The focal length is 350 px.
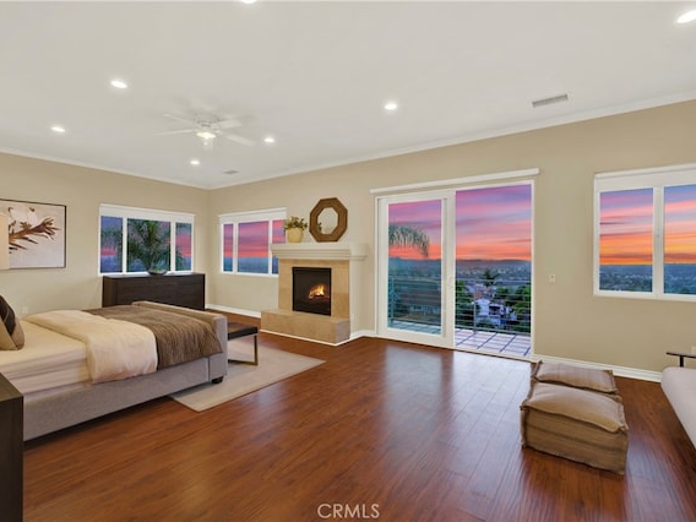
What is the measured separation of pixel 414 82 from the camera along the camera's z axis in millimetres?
3256

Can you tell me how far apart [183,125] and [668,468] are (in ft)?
17.9

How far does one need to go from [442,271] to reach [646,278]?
2173mm

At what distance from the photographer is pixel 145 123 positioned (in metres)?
4.19

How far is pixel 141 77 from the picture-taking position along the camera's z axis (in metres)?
3.11

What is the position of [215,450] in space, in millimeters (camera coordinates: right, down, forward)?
(-886, 1257, 2301)

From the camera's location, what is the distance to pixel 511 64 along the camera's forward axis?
296 centimetres

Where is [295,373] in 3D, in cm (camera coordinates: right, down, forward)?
(-57, 122, 380)

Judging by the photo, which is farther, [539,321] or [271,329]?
[271,329]

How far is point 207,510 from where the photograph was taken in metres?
1.77

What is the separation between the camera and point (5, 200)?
5.13 meters

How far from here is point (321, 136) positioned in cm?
473

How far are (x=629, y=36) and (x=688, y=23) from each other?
33 cm

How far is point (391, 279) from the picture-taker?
5.49 meters

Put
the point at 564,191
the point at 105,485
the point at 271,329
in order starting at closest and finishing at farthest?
1. the point at 105,485
2. the point at 564,191
3. the point at 271,329

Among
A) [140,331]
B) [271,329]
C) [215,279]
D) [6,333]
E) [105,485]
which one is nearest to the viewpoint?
[105,485]

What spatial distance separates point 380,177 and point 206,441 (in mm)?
4295

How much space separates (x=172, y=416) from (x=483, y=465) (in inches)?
91.2

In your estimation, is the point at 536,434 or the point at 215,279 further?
the point at 215,279

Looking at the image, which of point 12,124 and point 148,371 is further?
point 12,124

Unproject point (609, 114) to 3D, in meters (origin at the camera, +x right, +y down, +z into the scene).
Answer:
(2.80, -1.57, 3.84)

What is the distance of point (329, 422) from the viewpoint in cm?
272

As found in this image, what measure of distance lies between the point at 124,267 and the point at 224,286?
200cm
